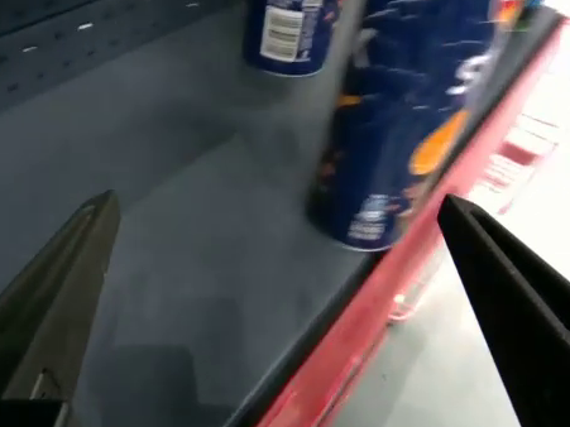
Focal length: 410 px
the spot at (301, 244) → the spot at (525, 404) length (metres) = 0.178
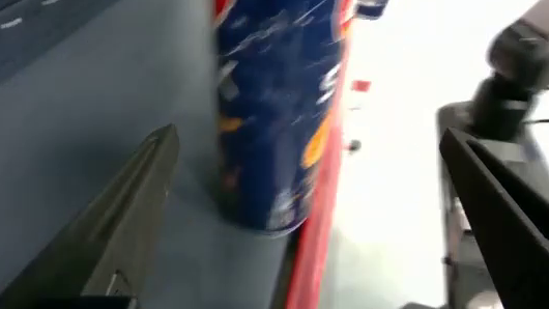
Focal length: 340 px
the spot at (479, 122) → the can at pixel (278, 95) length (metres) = 0.434
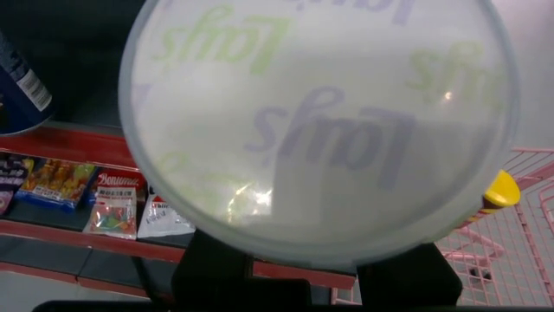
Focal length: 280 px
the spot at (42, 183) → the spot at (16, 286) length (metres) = 0.614
